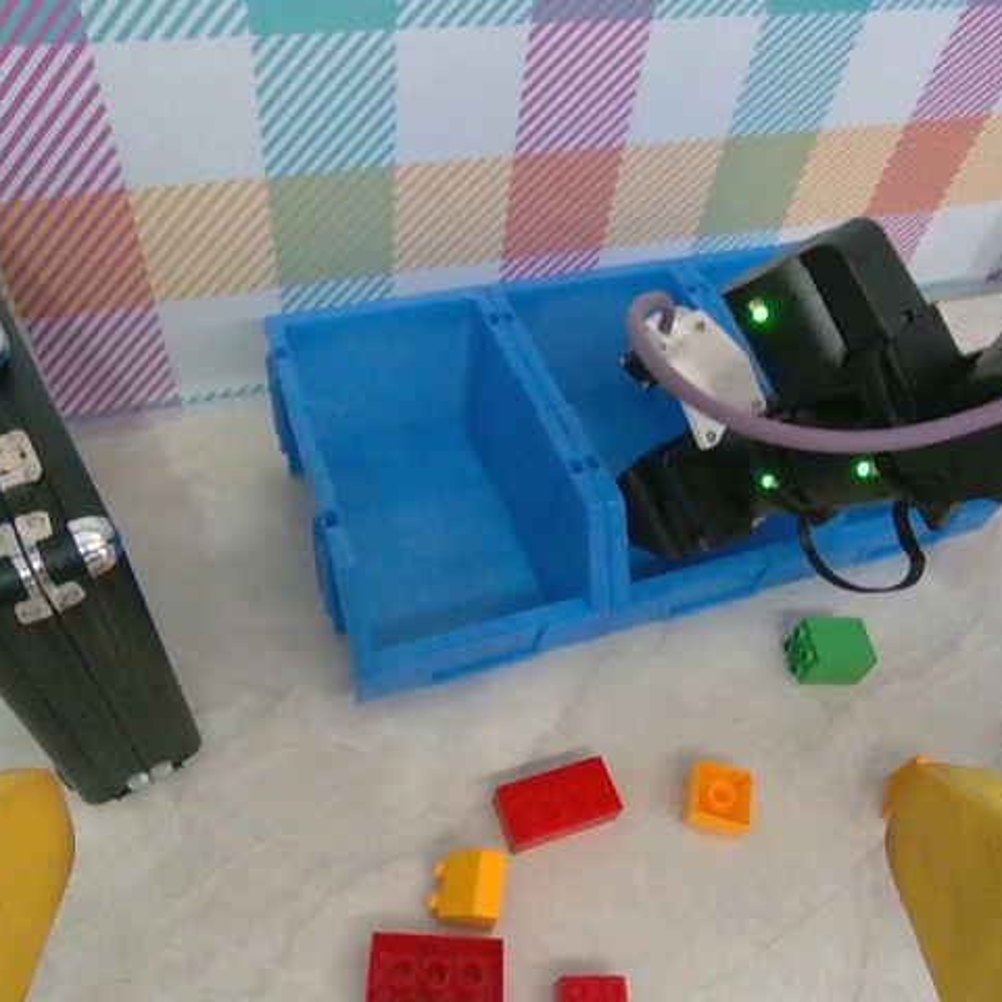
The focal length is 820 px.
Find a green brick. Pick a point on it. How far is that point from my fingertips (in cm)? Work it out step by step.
Where the fingertips would meet: at (477, 813), depth ≈ 9.3 cm
Green brick: at (831, 652), depth ≈ 49.9 cm
Ahead = object depth − fingertip depth = 49.9 − 9.3 = 40.6 cm
Right of the fingertips ≈ 22.0 cm
Down from the fingertips ≈ 5.6 cm
Total distance = √(ahead² + right² + down²) = √(40.6² + 22.0² + 5.6²) = 46.5 cm
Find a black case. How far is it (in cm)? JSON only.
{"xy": [19, 568], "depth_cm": 28.1}
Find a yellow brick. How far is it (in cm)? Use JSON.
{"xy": [470, 875], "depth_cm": 40.3}
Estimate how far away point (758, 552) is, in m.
0.514
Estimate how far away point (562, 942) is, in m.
0.413
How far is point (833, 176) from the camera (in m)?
0.692
